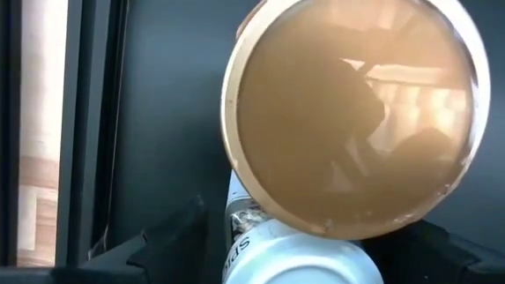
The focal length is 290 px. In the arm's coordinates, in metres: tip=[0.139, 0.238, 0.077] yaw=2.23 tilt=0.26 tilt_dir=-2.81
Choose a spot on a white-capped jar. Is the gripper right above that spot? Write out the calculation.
White-capped jar: at (301, 278)
Spot straight below the gripper: (282, 211)
Gap right in the image ≈ -0.001 m
Gap up in the image ≈ -0.008 m
Image right, in the arm's axes = (cos(yaw), sin(yaw)) = (cos(2.23), sin(2.23)) = (-0.612, 0.790)
Image up, in the arm's axes = (-sin(yaw), cos(yaw)) = (-0.790, -0.612)
Move = gap right × image right + gap up × image up = -0.001 × (-0.612, 0.790) + (-0.008) × (-0.790, -0.612) = (0.007, 0.004) m
Goal = tip + move = (0.139, 0.238) + (0.007, 0.004) = (0.146, 0.242) m
Length of the move = √(0.007² + 0.004²) = 0.008 m
Lined up (within 0.02 m)? 0.008 < 0.02, so yes
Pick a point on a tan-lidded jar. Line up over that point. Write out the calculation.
Tan-lidded jar: at (350, 115)
Spot straight below the gripper: (282, 211)
Gap right in the image ≈ 0.008 m
Gap up in the image ≈ 0.033 m
Image right, in the arm's axes = (cos(yaw), sin(yaw)) = (cos(2.23), sin(2.23)) = (-0.612, 0.790)
Image up, in the arm's axes = (-sin(yaw), cos(yaw)) = (-0.790, -0.612)
Move = gap right × image right + gap up × image up = 0.008 × (-0.612, 0.790) + 0.033 × (-0.790, -0.612) = (-0.031, -0.014) m
Goal = tip + move = (0.139, 0.238) + (-0.031, -0.014) = (0.108, 0.224) m
Length of the move = √((-0.031)² + (-0.014)²) = 0.034 m
Already lined up (within 0.02 m)? 0.034 ≥ 0.02, so no
